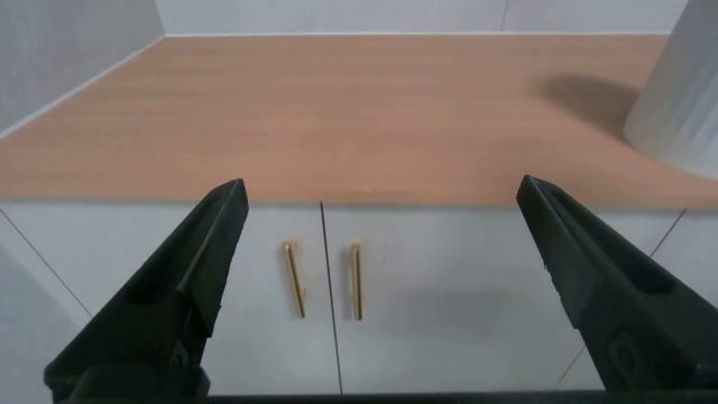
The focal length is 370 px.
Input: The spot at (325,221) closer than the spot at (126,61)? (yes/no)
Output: yes
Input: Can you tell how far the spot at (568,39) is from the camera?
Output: about 82.8 cm
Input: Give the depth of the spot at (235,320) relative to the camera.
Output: about 59.1 cm
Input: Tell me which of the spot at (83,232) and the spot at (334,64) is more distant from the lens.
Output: the spot at (334,64)
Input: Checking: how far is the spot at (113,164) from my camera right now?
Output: about 43.4 cm
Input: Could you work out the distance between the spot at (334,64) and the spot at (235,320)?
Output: about 49.8 cm
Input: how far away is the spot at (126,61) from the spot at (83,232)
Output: about 45.6 cm
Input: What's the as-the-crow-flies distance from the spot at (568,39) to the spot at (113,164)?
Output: about 93.1 cm
